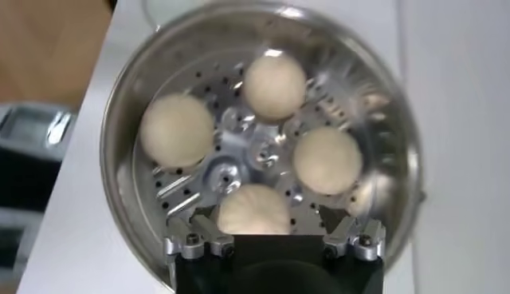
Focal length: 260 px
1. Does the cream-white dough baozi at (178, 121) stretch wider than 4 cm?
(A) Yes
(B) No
(A)
